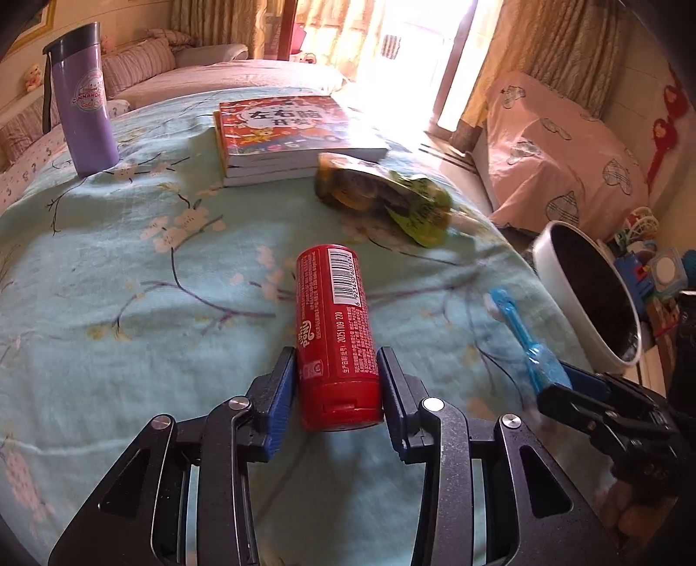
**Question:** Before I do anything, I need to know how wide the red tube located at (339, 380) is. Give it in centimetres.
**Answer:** 3.1cm

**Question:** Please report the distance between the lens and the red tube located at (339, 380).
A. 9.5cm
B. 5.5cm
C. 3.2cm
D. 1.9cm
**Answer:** A. 9.5cm

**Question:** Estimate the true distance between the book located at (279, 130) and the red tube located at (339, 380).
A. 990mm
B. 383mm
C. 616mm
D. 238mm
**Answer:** D. 238mm

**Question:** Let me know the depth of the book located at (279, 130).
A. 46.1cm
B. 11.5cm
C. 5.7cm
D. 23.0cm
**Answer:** D. 23.0cm

